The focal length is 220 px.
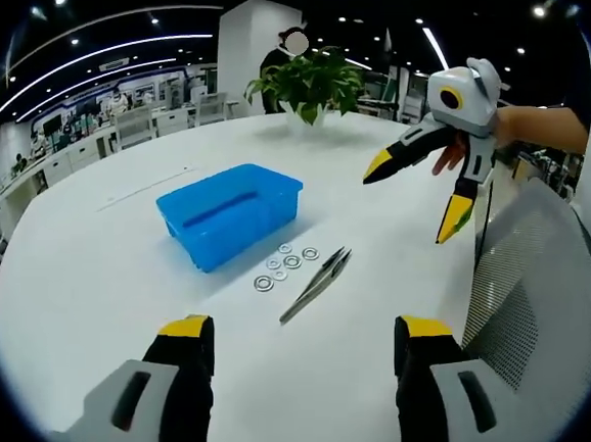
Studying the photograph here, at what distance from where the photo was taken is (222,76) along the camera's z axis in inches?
119.77

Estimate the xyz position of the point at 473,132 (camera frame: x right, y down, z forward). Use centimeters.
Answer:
(18.7, -9.5, 15.4)

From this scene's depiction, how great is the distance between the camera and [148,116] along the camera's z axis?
1770mm

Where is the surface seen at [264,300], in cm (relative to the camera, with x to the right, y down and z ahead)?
(-3.0, 7.6, 19.6)

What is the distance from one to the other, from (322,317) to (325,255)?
3.31 inches

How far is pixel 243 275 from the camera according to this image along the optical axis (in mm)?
221

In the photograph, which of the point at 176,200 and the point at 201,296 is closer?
the point at 201,296

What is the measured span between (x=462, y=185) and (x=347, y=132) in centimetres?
80.0

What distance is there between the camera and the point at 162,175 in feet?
1.448

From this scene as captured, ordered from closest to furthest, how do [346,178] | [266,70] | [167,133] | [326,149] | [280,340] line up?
[280,340] → [346,178] → [326,149] → [266,70] → [167,133]

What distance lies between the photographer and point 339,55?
1.846ft

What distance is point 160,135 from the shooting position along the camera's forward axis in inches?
80.01

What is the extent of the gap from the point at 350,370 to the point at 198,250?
17.5cm

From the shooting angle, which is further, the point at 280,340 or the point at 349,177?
the point at 349,177

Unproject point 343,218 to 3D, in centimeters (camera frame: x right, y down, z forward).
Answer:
(7.1, -0.3, 31.5)

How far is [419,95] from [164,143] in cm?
567.9

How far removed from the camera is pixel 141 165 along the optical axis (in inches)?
20.03

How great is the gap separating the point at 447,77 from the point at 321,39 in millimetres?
5379

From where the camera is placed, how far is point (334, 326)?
0.174 metres

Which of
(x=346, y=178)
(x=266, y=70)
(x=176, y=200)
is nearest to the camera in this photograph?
(x=176, y=200)

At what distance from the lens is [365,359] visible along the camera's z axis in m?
0.145

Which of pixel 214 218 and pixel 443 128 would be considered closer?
pixel 443 128

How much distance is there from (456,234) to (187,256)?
0.407 meters
